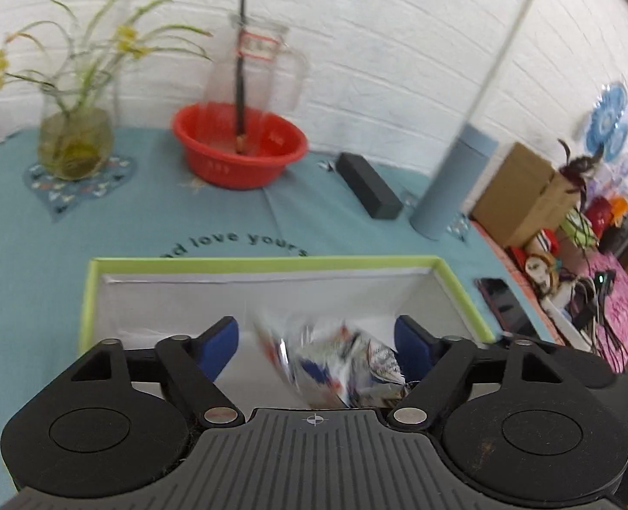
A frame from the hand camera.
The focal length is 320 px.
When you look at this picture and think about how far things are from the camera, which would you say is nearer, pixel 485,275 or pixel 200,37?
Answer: The closer one is pixel 200,37.
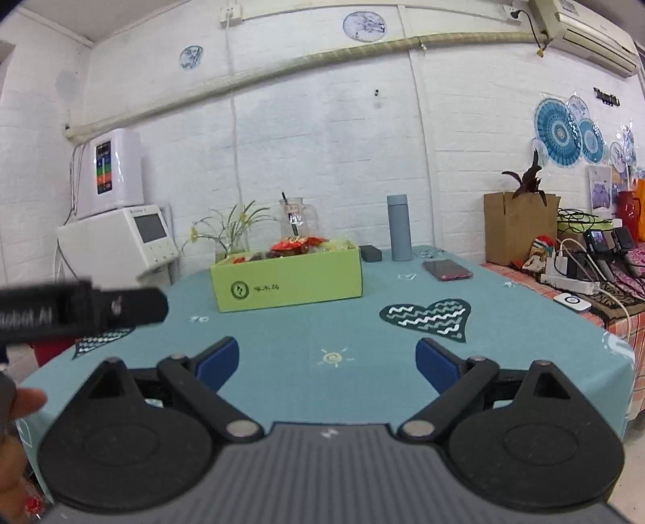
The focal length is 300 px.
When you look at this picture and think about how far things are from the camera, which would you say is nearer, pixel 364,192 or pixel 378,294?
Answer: The closer one is pixel 378,294.
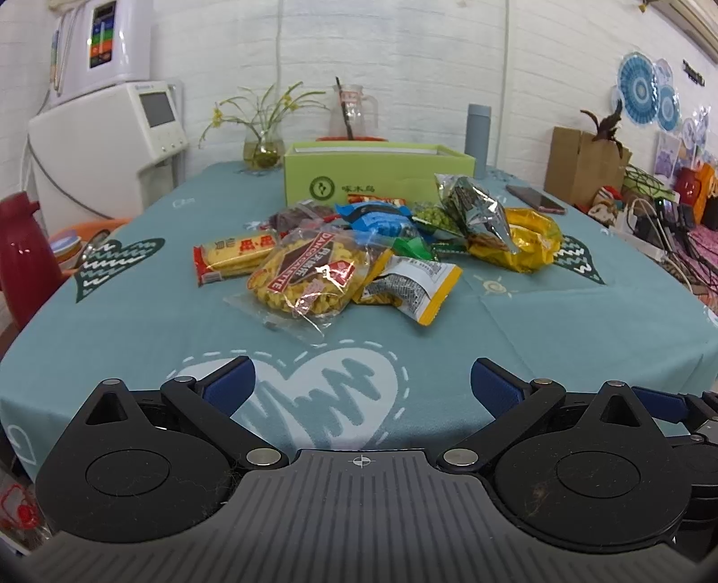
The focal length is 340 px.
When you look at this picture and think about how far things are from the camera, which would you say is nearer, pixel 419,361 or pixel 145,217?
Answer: The closer one is pixel 419,361.
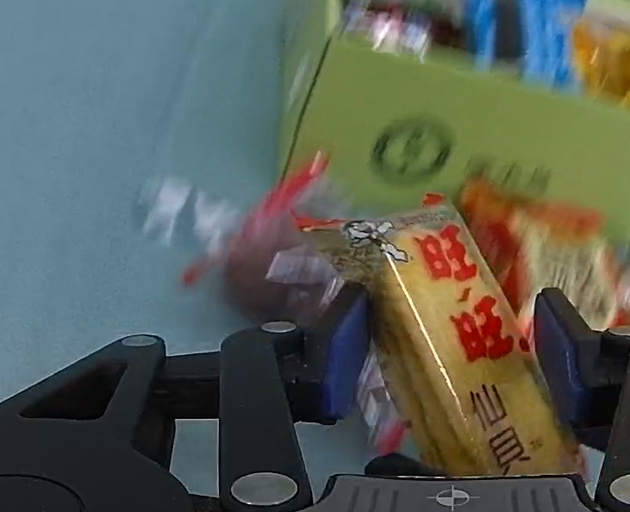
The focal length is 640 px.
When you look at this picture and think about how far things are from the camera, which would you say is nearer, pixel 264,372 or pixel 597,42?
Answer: The closer one is pixel 264,372.
